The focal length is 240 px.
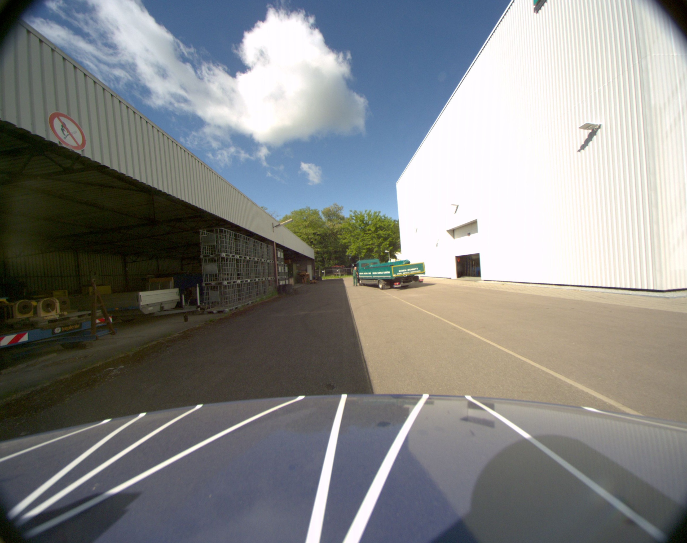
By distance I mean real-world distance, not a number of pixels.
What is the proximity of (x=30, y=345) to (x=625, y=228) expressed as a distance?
51.8 feet

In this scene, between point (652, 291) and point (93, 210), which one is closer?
point (652, 291)

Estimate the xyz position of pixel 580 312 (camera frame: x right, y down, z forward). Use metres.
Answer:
(6.66, 1.08, 6.83)

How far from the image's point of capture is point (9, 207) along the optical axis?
30.5 feet

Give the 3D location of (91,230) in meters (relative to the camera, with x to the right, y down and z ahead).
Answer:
(-14.21, -2.45, 13.50)

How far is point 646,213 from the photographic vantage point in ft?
24.7

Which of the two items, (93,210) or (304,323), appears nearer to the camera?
(304,323)

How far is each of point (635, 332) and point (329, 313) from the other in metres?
8.09

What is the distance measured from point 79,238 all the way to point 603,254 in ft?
82.1

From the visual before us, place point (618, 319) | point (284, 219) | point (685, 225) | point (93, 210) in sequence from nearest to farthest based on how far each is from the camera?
point (618, 319) → point (685, 225) → point (93, 210) → point (284, 219)

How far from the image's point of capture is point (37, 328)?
4.62 m

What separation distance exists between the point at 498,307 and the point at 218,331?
937 cm

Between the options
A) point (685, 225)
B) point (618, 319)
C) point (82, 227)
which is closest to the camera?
point (618, 319)

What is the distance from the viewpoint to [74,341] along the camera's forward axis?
5.19m

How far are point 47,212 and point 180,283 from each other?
625cm

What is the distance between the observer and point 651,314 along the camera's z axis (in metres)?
6.02

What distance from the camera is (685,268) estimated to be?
23.8 feet

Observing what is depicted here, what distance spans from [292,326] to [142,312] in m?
4.68

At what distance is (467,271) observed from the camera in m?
24.2

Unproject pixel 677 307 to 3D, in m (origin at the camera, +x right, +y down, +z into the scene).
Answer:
(8.95, 0.89, 6.49)

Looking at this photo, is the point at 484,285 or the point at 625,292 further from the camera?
the point at 484,285

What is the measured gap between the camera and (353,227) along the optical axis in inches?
2290

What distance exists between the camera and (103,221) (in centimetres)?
1246
